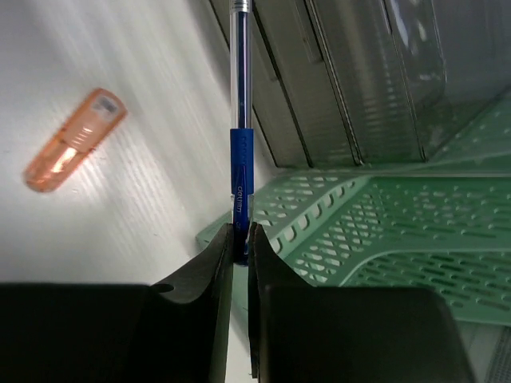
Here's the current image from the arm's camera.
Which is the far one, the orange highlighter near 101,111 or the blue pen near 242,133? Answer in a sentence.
The orange highlighter is the farther one.
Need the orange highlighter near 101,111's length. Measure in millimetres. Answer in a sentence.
I make the orange highlighter near 101,111 about 87 mm.
